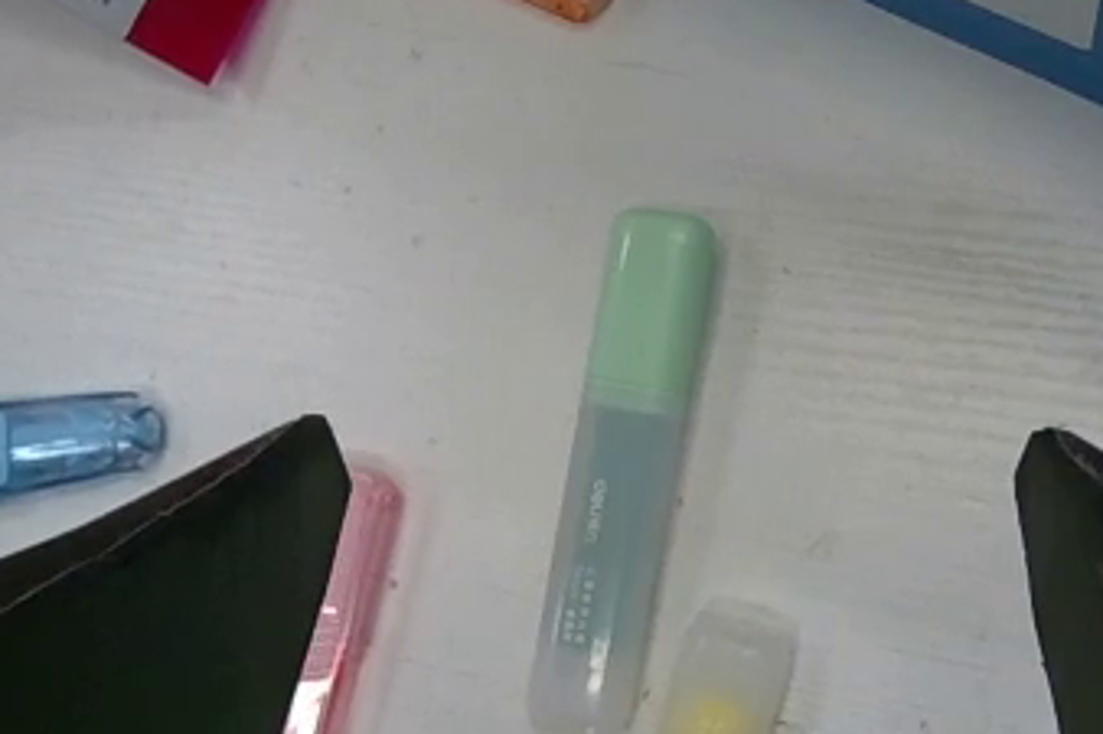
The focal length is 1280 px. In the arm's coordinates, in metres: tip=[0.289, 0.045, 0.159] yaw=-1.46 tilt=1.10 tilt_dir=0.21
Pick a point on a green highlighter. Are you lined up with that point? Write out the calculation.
Green highlighter: at (621, 468)
Where the gripper would land if lowered straight down: (829, 515)
Offset right in the image ≈ -0.044 m
Offset up in the image ≈ 0.009 m
Image right, in the arm's axes = (cos(yaw), sin(yaw)) = (cos(-1.46), sin(-1.46)) = (0.111, -0.994)
Image up, in the arm's axes = (-sin(yaw), cos(yaw)) = (0.994, 0.111)
Move = offset right × image right + offset up × image up = -0.044 × (0.111, -0.994) + 0.009 × (0.994, 0.111) = (0.004, 0.045) m
New position = tip + move = (0.289, 0.045) + (0.004, 0.045) = (0.293, 0.090) m
Length of the move = √(0.004² + 0.045²) = 0.045 m
Lined up (within 0.02 m)? 0.045 ≥ 0.02, so no
